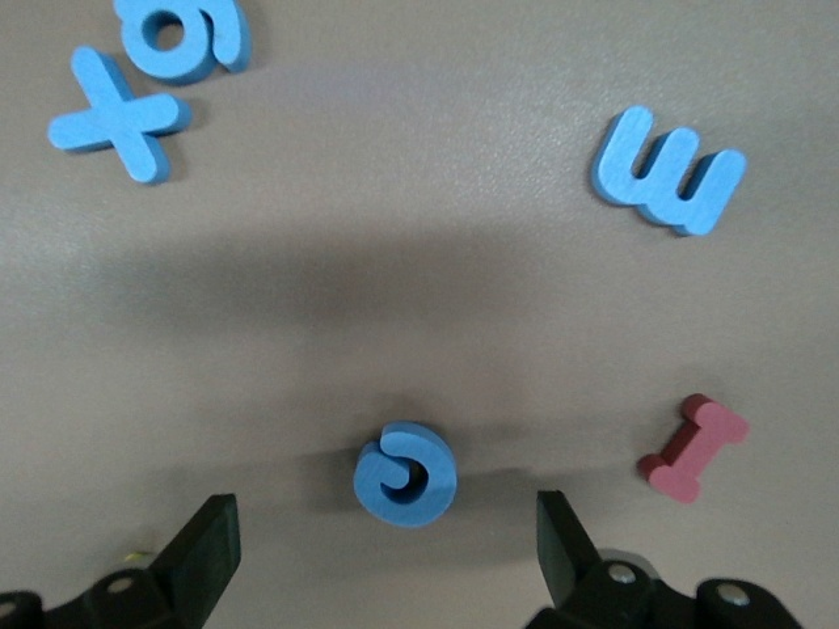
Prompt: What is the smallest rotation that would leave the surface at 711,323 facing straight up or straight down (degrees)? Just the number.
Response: 0

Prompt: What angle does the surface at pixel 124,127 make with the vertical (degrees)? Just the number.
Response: 88

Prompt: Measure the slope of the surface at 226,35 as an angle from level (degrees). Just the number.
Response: 2

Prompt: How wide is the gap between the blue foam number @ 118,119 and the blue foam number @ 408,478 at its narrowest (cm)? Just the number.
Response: 9.8

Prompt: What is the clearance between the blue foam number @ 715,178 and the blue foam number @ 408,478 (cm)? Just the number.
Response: 8.5

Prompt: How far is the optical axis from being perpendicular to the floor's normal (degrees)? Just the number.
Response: 79

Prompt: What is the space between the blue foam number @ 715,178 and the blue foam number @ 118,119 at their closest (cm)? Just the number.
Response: 11.5

